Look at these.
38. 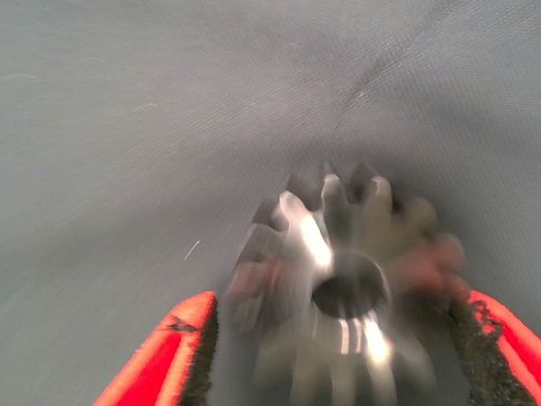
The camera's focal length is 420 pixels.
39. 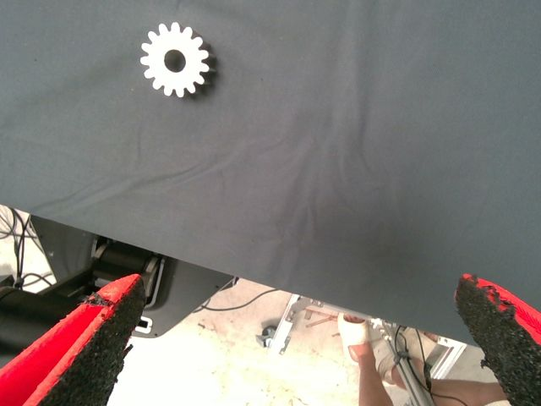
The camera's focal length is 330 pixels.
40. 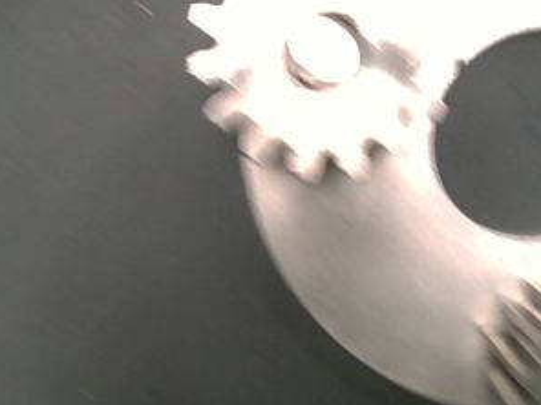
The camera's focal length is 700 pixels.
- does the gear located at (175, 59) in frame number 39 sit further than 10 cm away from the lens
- yes
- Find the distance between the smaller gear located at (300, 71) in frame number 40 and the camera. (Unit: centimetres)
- about 13.5 cm
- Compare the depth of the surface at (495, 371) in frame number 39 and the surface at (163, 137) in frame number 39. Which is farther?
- the surface at (163, 137) in frame number 39
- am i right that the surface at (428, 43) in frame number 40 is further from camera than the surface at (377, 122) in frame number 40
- yes
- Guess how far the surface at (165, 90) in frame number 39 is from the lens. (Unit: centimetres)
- about 25.8 cm
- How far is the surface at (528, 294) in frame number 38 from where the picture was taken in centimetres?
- about 12.8 cm
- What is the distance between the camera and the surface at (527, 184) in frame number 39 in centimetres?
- about 31.2 cm
